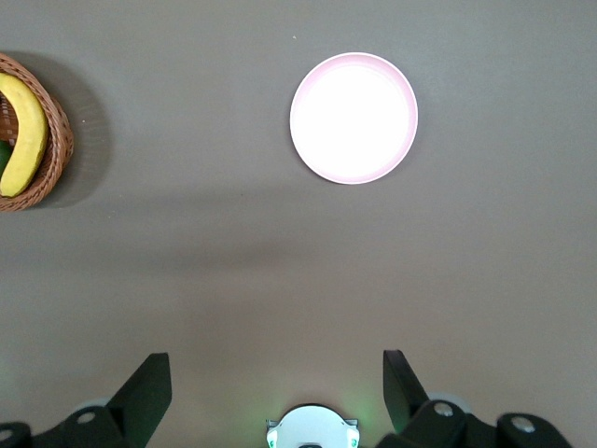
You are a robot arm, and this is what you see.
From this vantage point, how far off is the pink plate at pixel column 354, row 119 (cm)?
approximately 56.8 cm
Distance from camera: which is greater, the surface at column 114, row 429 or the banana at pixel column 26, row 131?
the banana at pixel column 26, row 131
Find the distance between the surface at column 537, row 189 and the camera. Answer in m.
approximately 0.590 m
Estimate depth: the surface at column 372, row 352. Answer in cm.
approximately 68.0 cm
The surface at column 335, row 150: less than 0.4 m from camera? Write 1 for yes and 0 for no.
0
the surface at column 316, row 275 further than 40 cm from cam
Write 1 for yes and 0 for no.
1
